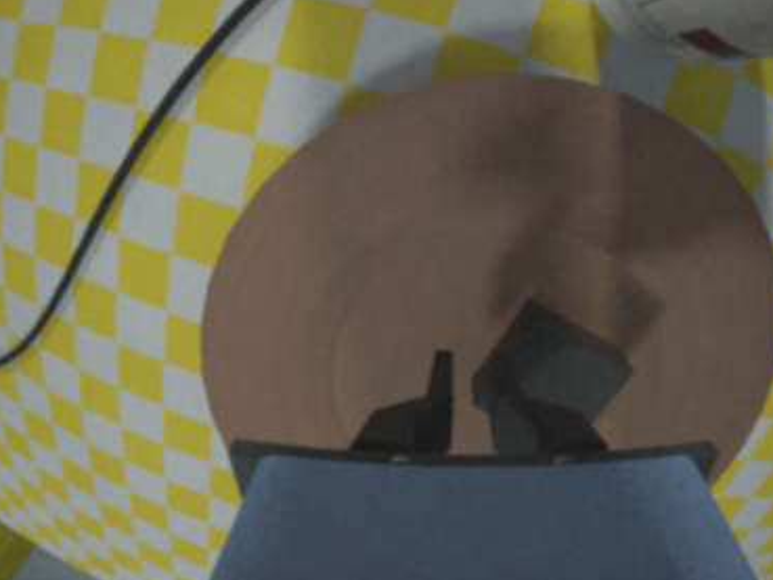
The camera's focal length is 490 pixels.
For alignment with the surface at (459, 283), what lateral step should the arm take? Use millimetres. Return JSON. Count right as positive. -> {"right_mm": -3}
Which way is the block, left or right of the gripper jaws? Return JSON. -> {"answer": "right"}
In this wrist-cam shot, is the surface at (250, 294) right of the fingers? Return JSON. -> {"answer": false}
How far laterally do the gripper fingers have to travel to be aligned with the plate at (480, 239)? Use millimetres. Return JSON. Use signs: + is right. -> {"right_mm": 3}
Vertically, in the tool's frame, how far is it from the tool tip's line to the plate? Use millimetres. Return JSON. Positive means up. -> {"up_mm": 37}
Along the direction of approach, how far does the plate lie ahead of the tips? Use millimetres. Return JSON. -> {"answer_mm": 22}
